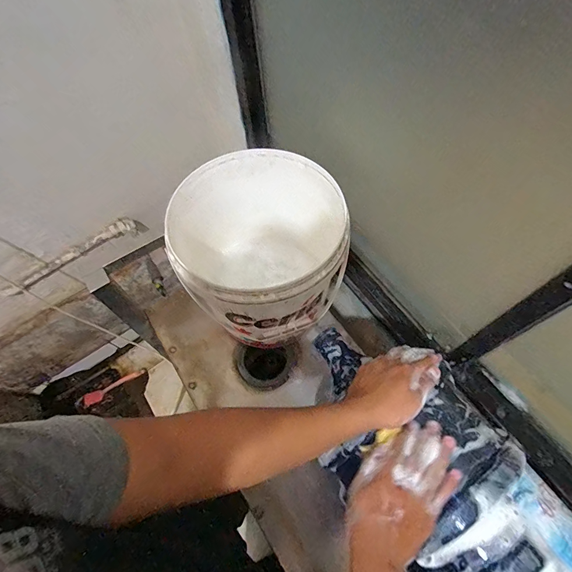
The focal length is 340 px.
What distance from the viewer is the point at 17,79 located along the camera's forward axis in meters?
0.677

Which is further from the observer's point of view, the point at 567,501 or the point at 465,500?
the point at 567,501

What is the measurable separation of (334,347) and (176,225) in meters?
0.390

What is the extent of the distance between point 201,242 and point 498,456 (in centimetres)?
63.5

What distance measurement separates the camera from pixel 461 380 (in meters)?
0.687

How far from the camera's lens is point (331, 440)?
40.4 cm

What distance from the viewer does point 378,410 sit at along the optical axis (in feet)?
1.383

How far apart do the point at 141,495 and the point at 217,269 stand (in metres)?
0.554

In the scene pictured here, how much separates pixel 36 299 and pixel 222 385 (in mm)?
732

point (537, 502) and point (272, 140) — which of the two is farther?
point (272, 140)

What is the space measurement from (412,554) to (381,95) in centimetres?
84.0

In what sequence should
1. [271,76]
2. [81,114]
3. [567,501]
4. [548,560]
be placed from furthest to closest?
1. [81,114]
2. [271,76]
3. [567,501]
4. [548,560]

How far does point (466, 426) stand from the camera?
46.9 cm

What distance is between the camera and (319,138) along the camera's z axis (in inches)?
33.60

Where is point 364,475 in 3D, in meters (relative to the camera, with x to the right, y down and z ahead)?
(0.098, 0.237, 0.430)

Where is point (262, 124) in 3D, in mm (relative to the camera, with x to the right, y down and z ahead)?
(-56, -387, 822)

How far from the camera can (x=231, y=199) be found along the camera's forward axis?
71.2 centimetres

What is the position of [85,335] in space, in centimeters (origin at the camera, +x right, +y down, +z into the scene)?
(-73.4, 18.0, 125.6)

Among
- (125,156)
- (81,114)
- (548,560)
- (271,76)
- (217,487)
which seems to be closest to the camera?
(217,487)

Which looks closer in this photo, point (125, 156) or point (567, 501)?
point (567, 501)

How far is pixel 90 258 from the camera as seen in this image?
106.8 cm

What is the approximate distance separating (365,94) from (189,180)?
464 mm

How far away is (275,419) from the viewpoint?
15.60 inches
